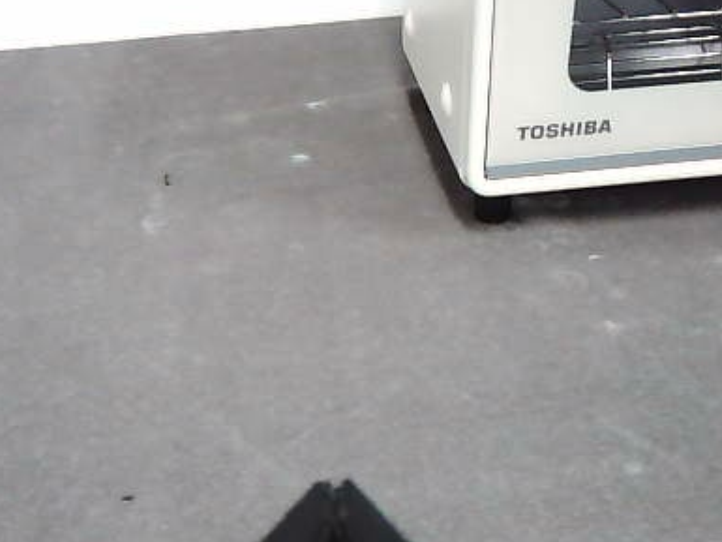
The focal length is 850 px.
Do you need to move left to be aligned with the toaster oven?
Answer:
Nope.
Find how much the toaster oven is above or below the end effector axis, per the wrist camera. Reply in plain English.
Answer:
Jog 2.6 in up.
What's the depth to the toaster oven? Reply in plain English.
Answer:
Estimated at 13.9 in.
